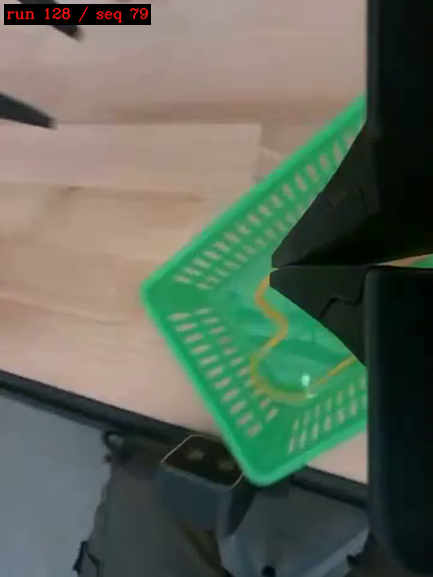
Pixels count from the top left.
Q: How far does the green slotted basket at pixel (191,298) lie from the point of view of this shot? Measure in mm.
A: 224
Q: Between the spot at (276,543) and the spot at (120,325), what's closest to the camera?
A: spot at (120,325)
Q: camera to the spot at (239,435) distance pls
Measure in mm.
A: 185
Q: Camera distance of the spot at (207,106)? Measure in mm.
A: 252
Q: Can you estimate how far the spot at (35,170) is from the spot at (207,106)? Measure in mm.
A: 146
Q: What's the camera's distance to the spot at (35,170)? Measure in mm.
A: 304
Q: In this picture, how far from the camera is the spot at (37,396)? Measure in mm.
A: 298
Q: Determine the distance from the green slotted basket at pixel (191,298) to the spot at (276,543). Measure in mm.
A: 935
